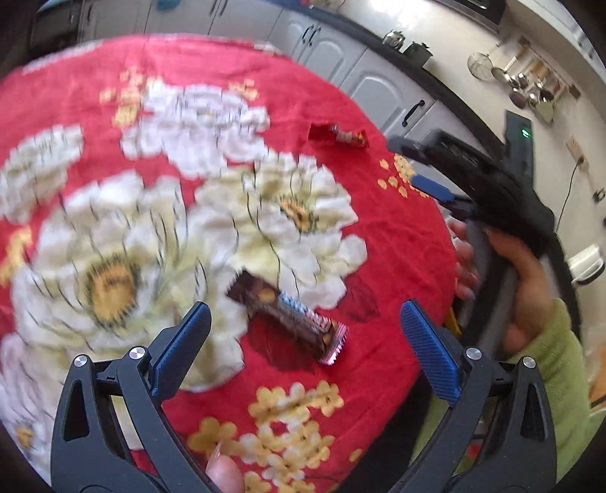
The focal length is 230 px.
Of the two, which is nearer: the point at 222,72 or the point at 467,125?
the point at 222,72

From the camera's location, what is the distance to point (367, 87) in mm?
779

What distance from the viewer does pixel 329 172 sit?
0.827 ft

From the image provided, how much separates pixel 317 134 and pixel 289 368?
25.2cm

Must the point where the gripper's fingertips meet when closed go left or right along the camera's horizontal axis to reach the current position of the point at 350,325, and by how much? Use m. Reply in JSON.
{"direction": "right", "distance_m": 0.037}

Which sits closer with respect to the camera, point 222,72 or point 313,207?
point 313,207

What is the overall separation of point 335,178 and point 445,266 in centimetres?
19.4

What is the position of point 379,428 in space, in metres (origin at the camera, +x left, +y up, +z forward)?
(-0.060, -0.145, 0.130)

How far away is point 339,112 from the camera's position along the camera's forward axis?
0.35 meters

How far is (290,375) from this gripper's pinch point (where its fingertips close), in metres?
0.05

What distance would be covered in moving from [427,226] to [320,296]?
0.731 feet

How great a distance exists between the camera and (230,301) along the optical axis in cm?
13.3

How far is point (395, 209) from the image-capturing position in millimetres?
285

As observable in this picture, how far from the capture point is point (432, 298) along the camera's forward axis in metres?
0.23

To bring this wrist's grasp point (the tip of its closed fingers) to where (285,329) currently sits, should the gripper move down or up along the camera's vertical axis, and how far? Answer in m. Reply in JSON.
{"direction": "down", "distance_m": 0.021}

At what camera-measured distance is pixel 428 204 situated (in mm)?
326

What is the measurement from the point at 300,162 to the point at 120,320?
0.700 ft

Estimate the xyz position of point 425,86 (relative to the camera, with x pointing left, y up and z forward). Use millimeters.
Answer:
(-424, 536, 594)

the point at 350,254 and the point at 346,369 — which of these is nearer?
the point at 346,369

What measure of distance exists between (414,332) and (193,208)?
0.510 feet

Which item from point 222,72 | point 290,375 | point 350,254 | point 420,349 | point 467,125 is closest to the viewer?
point 420,349

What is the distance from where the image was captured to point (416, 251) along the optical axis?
0.26 metres

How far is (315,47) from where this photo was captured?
901 millimetres

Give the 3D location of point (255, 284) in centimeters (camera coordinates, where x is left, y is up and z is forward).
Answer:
(2.8, -2.5, 13.4)

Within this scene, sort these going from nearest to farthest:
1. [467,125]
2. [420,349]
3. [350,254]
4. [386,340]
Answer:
[420,349]
[386,340]
[350,254]
[467,125]

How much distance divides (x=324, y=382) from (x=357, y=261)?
109 millimetres

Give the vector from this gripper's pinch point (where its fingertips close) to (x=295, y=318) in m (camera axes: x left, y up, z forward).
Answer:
(0.004, -0.012, 0.006)
